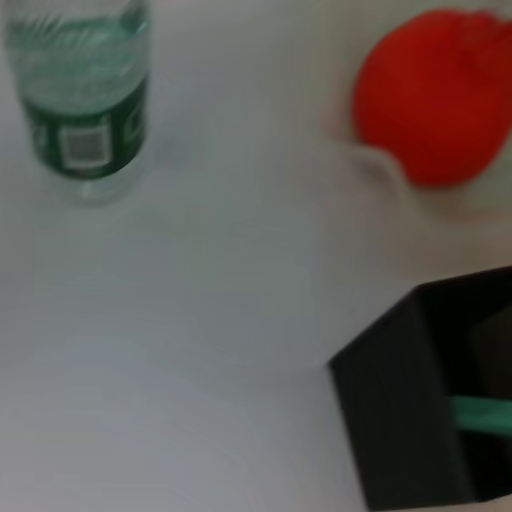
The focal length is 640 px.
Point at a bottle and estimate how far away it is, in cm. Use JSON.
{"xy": [79, 52], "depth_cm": 24.3}
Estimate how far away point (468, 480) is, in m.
0.20
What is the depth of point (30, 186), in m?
0.35
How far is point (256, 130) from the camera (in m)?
0.37
